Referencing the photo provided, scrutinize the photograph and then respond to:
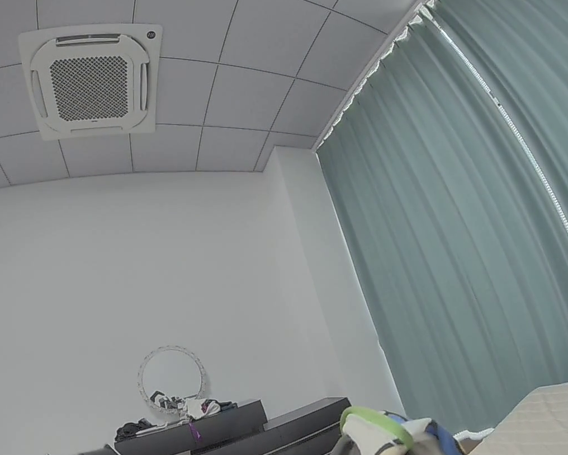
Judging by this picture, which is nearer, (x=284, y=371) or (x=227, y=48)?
(x=227, y=48)

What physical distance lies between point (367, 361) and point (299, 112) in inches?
88.30

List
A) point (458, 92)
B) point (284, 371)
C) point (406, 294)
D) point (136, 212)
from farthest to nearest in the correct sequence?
point (136, 212) → point (284, 371) → point (406, 294) → point (458, 92)

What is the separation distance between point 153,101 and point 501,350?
9.523 ft

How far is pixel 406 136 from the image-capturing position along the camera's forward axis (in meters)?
1.922

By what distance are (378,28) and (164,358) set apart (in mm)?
2893

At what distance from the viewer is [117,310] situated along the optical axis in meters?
2.121

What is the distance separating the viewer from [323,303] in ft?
7.339

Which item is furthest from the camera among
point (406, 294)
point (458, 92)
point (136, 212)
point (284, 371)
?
point (136, 212)

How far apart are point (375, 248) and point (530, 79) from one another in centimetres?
159.6

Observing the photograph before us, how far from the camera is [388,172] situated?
2.110 meters

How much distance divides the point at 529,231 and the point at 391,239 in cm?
104.6

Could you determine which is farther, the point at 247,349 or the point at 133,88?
the point at 247,349

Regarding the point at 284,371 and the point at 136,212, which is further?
the point at 136,212

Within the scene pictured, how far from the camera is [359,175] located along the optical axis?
7.997 ft

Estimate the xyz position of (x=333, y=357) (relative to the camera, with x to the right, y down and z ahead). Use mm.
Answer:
(353, 998, 2066)

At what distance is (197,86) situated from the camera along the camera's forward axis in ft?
7.097

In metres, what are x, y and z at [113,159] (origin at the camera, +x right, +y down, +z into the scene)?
(-1.535, -0.632, 2.545)

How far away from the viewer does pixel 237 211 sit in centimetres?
293.1

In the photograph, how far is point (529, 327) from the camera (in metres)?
1.073

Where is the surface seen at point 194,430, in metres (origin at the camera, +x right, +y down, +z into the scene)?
(-0.625, 1.195, 1.535)

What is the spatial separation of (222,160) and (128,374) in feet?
6.743

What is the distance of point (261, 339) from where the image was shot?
2.344 metres
